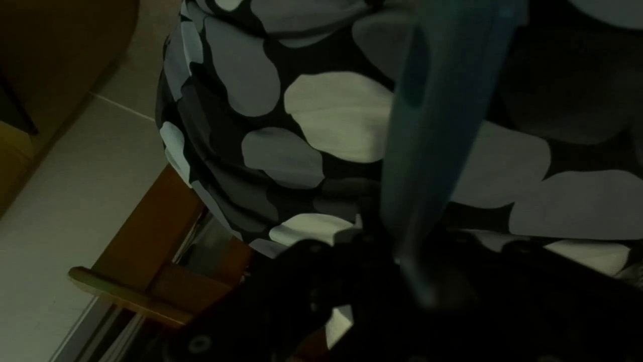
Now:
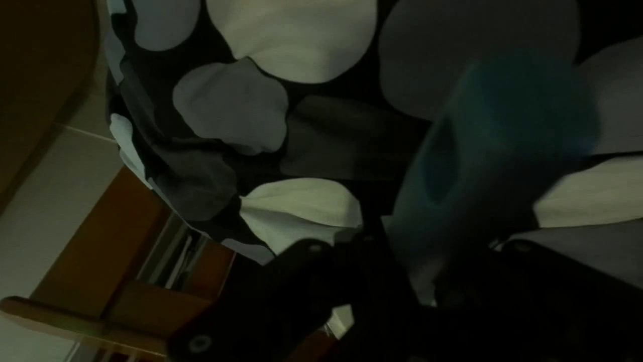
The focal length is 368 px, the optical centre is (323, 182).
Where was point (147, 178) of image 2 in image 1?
[192, 181]
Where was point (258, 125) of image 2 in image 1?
[297, 170]
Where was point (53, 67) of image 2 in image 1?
[95, 44]
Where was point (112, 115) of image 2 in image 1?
[165, 123]
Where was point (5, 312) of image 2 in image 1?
[74, 279]
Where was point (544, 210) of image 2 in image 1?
hidden
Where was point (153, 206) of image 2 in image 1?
[192, 203]
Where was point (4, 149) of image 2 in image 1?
[46, 117]
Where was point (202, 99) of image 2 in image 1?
[257, 146]
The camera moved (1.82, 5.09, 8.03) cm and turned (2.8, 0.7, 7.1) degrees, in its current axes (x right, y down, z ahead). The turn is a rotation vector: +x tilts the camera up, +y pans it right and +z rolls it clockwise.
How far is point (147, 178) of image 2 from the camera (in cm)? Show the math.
Match in image 1: (192, 181)
Lens distortion: small
Corrected for the turn = (192, 181) rotated by (-2.8, -0.7, -7.1) degrees = (189, 216)
Disparity in x = 189 − 147 = 42 px
Pixels from centre = 189 − 323 = -134 px
Depth = (focal length × move right − pixels from centre × move ahead) / disparity = (368 × 1.82 − (-134) × 8.03) / 42 = (669.76 − (-1076.02)) / 42 = 1745.78 / 42 = 41.6 cm
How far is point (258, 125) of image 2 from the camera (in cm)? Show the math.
Match in image 1: (297, 170)
Lens distortion: small
Corrected for the turn = (297, 170) rotated by (-2.8, -0.7, -7.1) degrees = (292, 192)
Disparity in y = 192 − 125 = 67 px
Pixels from centre = 192 − 182 = 10 px
Depth = (focal length × move down − pixels from centre × move ahead) / disparity = (368 × 5.09 − 10 × 8.03) / 67 = (1873.12 − 80.3) / 67 = 1792.82 / 67 = 26.8 cm
